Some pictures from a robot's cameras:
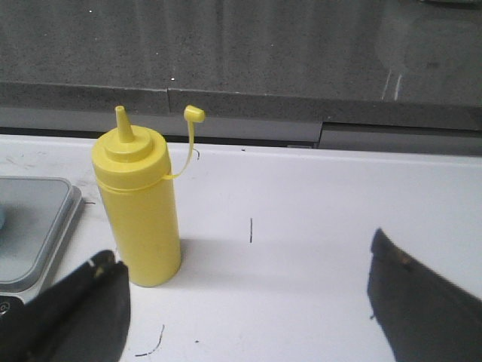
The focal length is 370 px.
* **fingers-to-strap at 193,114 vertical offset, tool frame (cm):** 2.0 up
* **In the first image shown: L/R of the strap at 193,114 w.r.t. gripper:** left
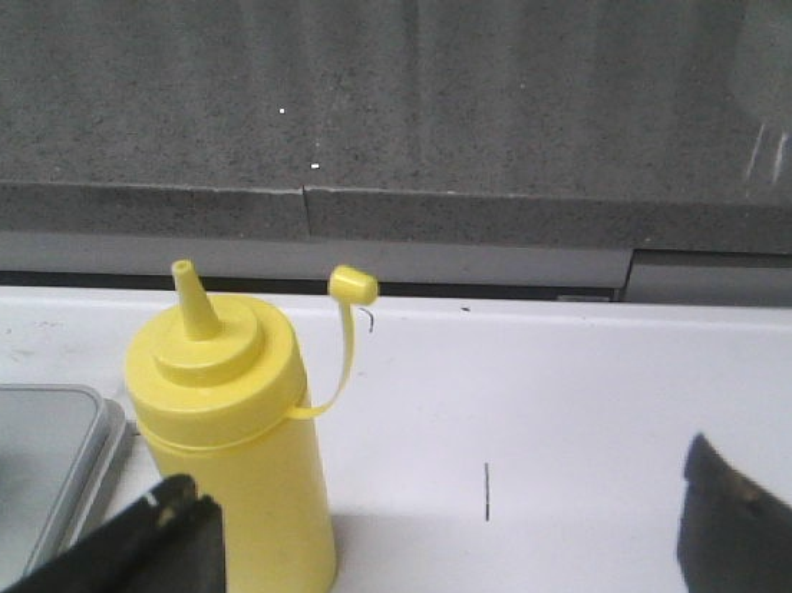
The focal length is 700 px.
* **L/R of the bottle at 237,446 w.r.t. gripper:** left
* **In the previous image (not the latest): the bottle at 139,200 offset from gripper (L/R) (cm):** 8.5 left
